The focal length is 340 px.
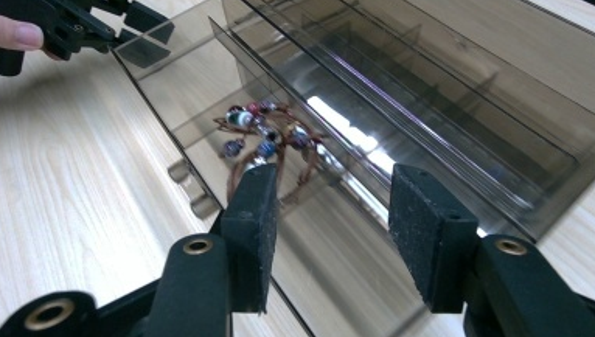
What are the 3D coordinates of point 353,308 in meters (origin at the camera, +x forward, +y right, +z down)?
(0.209, 0.035, 0.087)

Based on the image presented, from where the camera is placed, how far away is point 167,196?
260 millimetres

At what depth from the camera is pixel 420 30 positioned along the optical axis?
0.271 m

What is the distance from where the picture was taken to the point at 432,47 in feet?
0.884

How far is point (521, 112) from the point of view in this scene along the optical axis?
0.772ft

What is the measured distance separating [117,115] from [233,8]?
153mm

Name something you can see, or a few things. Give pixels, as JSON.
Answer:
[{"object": "beads", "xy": [267, 135]}]

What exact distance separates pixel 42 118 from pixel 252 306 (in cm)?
33.0

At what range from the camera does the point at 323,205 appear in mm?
248

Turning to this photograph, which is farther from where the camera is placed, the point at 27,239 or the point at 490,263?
the point at 27,239

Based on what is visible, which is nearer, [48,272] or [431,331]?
[431,331]

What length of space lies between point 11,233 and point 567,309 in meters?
0.322

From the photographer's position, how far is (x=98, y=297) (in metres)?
0.223

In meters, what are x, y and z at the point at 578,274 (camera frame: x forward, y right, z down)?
(0.211, 0.181, 0.068)

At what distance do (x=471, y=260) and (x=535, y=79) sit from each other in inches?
7.90

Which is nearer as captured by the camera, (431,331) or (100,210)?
(431,331)

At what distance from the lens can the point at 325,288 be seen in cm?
21.7

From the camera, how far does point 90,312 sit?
2.28 inches
